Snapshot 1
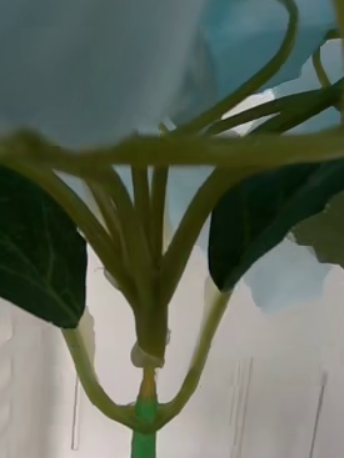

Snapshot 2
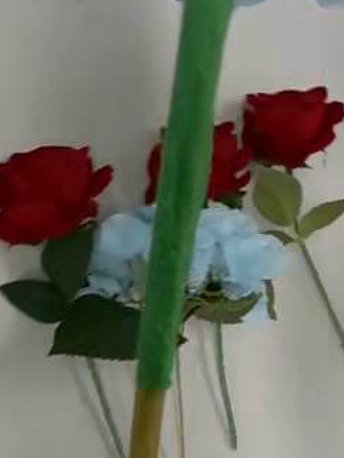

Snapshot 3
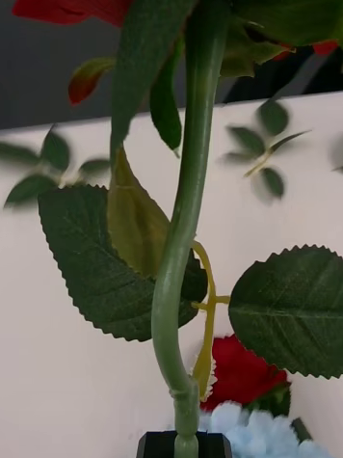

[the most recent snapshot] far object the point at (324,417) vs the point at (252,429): the point at (324,417)
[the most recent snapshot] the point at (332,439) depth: 37.2 cm
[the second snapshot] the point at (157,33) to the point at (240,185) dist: 14.8 cm
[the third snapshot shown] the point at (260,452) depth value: 26.2 cm
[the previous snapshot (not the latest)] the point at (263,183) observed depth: 49.9 cm
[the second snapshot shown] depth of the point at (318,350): 60.6 cm
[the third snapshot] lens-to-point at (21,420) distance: 33.0 cm
